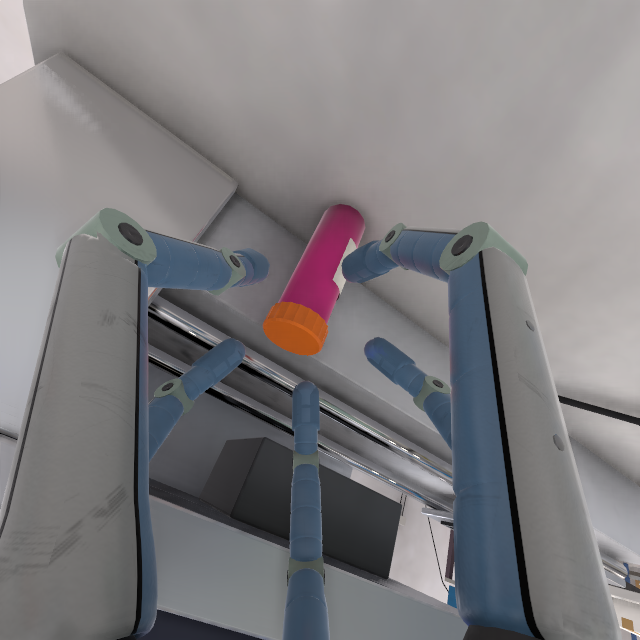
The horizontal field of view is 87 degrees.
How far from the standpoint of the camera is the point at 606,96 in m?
0.13

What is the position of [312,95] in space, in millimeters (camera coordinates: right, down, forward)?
(-4, -113, 170)

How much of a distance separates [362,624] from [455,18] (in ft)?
0.91

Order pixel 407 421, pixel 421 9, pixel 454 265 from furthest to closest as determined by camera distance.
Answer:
pixel 407 421
pixel 421 9
pixel 454 265

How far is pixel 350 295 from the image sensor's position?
0.869 feet

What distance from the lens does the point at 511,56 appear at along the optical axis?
133 millimetres

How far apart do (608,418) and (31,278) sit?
44.4 cm

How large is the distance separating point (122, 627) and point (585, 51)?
198mm

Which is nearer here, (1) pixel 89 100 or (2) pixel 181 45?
(2) pixel 181 45

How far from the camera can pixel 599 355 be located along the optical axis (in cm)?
25.1

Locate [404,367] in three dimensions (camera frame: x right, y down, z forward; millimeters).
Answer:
(40, 23, 161)

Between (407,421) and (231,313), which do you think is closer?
(231,313)

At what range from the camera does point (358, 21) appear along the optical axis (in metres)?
0.14

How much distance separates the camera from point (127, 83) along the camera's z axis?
7.87 inches

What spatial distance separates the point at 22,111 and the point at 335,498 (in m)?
0.31

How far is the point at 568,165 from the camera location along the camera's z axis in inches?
6.19

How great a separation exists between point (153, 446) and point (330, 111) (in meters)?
0.17

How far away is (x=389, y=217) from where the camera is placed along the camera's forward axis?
214 millimetres

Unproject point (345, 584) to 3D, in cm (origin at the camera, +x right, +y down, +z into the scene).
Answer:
(1.3, 13.6, 17.4)

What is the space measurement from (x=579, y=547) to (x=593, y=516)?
0.42 m

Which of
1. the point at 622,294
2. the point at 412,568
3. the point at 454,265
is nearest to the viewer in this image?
the point at 454,265

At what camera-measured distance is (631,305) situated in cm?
20.7

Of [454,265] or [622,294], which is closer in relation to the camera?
[454,265]
